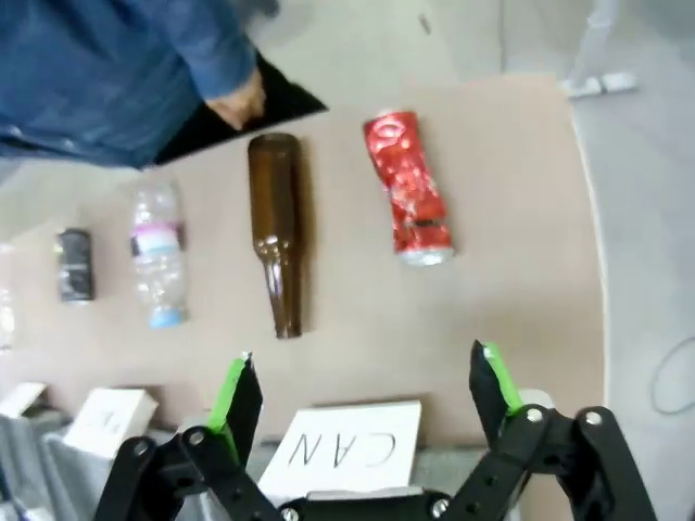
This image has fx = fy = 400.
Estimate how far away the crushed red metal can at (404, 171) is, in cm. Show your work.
Real size ~ 13.4 cm
Endpoints: (388, 112), (430, 264)
Apparent size = sqrt((430 - 388)**2 + (264 - 112)**2) = 158 px
Depth = focal length * real size / apparent size = 400 * 13.4 / 158 = 33.9 cm
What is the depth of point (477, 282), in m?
0.339
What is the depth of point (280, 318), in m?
0.363
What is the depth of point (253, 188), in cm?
36.0
